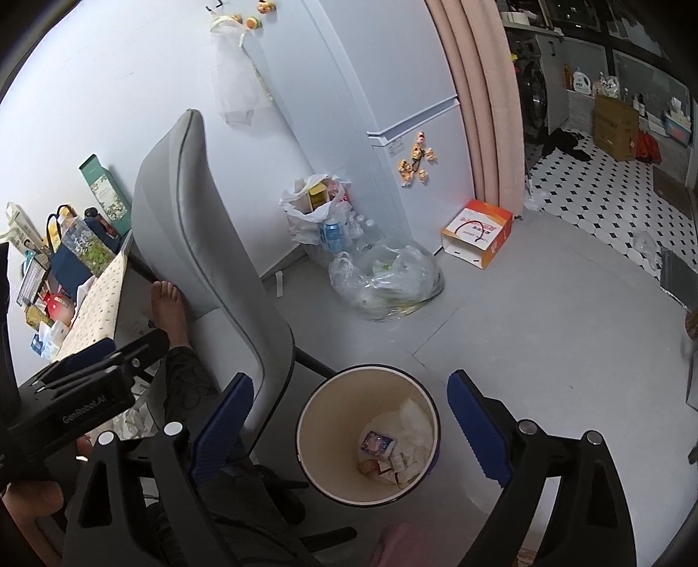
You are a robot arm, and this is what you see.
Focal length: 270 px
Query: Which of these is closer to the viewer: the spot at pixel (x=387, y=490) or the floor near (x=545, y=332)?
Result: The spot at pixel (x=387, y=490)
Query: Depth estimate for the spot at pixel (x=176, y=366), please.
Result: 0.483m
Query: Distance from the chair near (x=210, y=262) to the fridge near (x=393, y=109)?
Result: 0.650m
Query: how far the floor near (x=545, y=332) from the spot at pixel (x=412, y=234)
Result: 0.584m
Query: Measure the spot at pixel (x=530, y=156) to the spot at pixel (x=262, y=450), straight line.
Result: 2.027m
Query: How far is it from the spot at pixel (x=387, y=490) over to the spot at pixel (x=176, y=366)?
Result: 0.519m
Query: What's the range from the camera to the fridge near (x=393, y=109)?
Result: 0.618m
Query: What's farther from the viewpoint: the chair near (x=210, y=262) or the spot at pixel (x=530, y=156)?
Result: The spot at pixel (x=530, y=156)
